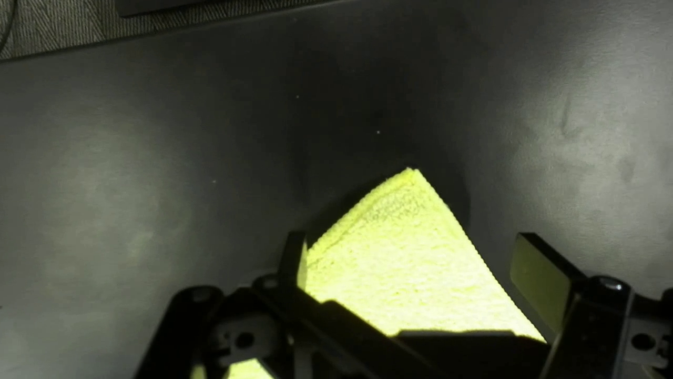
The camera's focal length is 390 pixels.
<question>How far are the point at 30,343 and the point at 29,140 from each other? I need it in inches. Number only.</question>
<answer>4.5</answer>
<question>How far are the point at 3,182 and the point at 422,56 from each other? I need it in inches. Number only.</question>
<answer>8.0</answer>
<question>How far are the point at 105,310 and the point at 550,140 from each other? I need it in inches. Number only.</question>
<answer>9.2</answer>
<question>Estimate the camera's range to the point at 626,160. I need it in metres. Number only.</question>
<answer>0.170</answer>
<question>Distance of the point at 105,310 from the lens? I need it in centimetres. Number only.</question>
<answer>20.3</answer>
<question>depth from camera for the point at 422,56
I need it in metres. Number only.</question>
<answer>0.162</answer>
